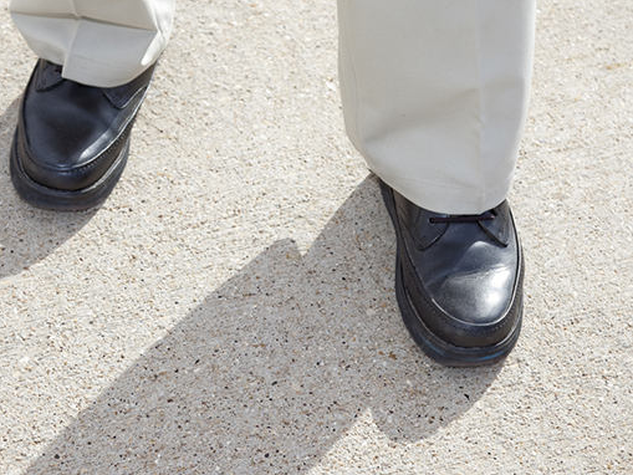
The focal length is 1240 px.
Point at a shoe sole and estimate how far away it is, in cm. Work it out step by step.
Location: (432, 338)
Opposite edges: (381, 188), (485, 364)
Size in the image = √((485 - 381)² + (364 - 188)²) = 204 px
Actual size ≈ 18.1 cm
Depth = focal length × actual size / size in the image = 1240 × 18.1 / 204 = 110.0 cm
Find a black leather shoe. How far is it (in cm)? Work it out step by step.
Location: (458, 281)
Opposite edges: (382, 182), (490, 363)
Size in the image = √((490 - 382)² + (363 - 182)²) = 211 px
Actual size ≈ 18.8 cm
Depth = focal length × actual size / size in the image = 1240 × 18.8 / 211 = 110.5 cm
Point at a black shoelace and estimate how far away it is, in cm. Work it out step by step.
Location: (463, 218)
Opposite edges: (429, 220), (495, 216)
Size in the image = √((495 - 429)² + (220 - 216)²) = 66 px
Actual size ≈ 5.9 cm
Depth = focal length × actual size / size in the image = 1240 × 5.9 / 66 = 110.8 cm
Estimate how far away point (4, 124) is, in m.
1.26
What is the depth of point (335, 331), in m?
1.13
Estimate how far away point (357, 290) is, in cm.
115.6
